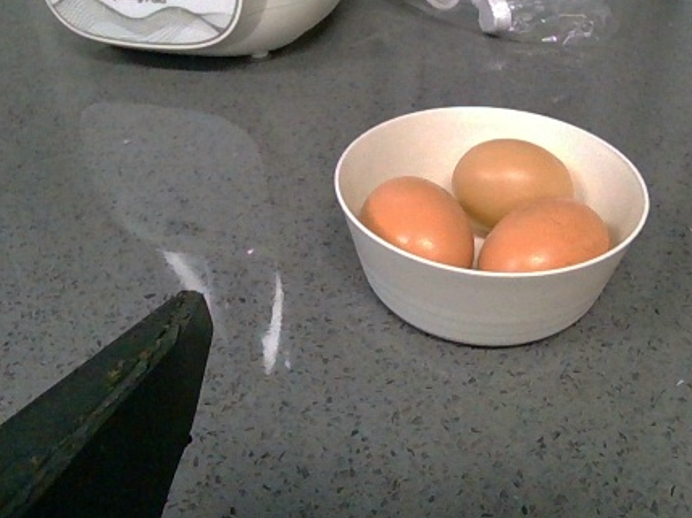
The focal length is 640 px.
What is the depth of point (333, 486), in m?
0.190
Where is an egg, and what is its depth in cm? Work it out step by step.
Location: (408, 208)
Edges: (371, 192), (473, 243)
Size in the image = √((473 - 371)² + (243 - 192)²) = 114 px
Actual size ≈ 4.5 cm
Distance = focal length × actual size / size in the image = 640 × 4.5 / 114 = 25.3 cm
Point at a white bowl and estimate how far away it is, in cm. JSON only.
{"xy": [462, 305], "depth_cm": 21.8}
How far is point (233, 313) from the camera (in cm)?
25.0
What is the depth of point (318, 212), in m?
0.310
